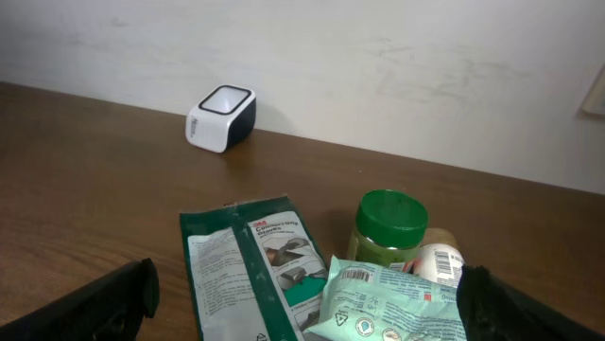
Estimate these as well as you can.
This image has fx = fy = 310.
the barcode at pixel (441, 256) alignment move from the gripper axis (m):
right: 0.137; down: 0.128
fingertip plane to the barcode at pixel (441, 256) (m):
0.164
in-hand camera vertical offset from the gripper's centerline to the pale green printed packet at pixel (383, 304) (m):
down: 0.119
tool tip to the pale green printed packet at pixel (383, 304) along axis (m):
0.098
